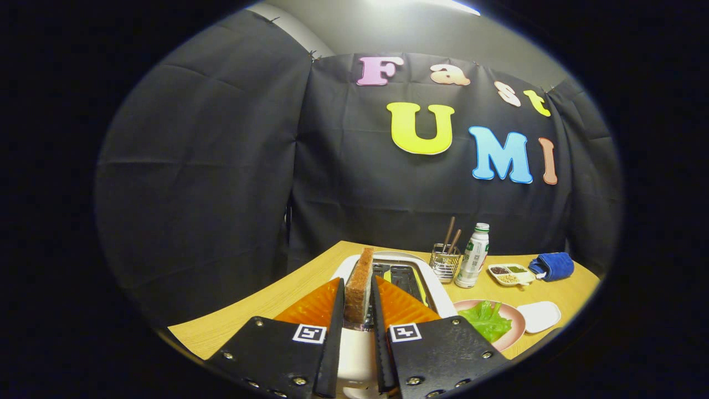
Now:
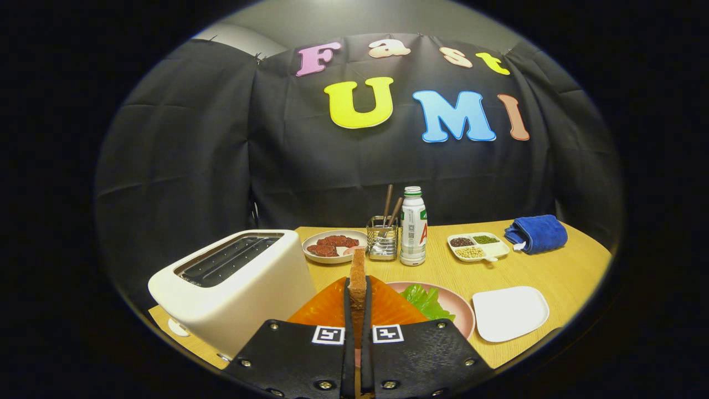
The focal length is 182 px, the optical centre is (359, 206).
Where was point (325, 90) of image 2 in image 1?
[388, 107]
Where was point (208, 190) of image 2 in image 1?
[248, 187]
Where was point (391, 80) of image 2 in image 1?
[452, 110]
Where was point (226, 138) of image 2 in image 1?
[276, 134]
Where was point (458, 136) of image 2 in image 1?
[502, 176]
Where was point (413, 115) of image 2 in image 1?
[467, 149]
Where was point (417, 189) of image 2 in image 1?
[486, 227]
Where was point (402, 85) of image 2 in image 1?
[460, 116]
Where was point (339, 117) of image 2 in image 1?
[400, 138]
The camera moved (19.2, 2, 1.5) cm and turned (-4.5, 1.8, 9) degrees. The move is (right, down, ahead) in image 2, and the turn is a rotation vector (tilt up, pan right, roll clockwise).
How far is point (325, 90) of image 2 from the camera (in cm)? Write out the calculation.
Same point in image 1: (388, 107)
Lens distortion: too large to triangulate
Depth ≈ 70.2 cm
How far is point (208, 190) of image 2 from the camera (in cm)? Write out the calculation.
Same point in image 1: (248, 187)
Lens distortion: too large to triangulate
Depth ≈ 61.0 cm
